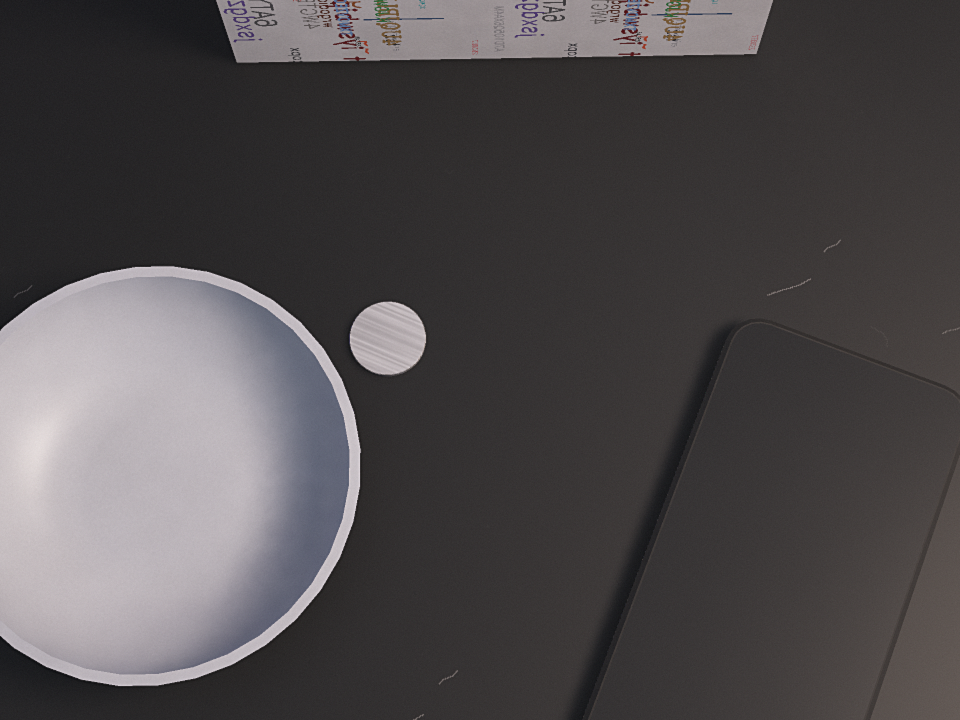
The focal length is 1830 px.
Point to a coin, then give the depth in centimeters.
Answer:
(387, 339), 54.1 centimeters

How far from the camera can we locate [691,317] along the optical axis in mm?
544

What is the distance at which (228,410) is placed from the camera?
534mm

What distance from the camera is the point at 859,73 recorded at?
22.21 inches

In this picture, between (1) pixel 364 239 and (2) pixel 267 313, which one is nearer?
(2) pixel 267 313

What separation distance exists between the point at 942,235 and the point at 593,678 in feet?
0.557

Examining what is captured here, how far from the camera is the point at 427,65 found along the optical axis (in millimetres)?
567

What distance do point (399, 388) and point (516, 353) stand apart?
36mm

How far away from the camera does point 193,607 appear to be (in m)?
0.516

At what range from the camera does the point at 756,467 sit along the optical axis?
52.3 centimetres

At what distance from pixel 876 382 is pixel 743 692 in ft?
0.321

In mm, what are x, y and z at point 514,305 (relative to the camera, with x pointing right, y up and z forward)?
(10, 16, 546)

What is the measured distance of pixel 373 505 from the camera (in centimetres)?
53.0

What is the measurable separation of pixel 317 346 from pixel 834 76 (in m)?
0.184

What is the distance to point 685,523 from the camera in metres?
0.519

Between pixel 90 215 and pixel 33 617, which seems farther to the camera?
pixel 90 215

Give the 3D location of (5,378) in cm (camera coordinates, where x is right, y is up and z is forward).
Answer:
(-13.5, -0.5, 52.0)
